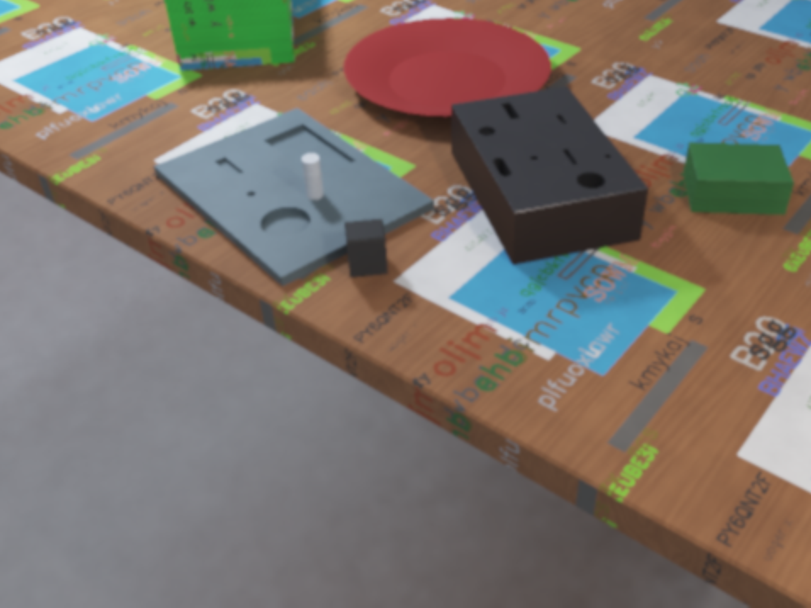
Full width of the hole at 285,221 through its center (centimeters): 3.8 cm
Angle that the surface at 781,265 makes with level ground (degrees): 0 degrees
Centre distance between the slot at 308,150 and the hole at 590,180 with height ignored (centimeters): 24.4 cm
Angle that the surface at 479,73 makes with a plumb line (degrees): 90 degrees
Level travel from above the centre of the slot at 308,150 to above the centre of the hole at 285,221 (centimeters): 10.0 cm
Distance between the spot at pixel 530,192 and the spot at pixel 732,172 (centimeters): 16.5 cm
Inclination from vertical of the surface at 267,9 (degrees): 0 degrees
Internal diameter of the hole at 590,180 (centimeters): 2.1 cm
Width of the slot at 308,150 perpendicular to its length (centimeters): 4.0 cm
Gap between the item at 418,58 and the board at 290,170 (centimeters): 4.5 cm
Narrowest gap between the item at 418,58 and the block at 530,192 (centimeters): 2.4 cm
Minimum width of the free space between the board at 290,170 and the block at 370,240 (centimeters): 0.5 cm
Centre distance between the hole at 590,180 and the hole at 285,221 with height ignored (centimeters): 22.7 cm
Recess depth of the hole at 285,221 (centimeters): 0.7 cm
